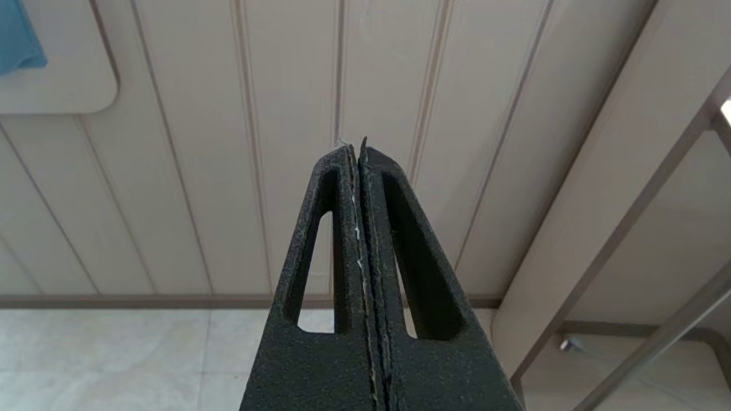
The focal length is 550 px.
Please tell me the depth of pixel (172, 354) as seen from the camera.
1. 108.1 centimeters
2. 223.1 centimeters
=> 1
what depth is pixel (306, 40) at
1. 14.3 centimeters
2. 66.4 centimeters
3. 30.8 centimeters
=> 2
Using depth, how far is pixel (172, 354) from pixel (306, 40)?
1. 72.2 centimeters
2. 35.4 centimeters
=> 1
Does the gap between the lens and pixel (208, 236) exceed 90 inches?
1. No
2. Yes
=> 1
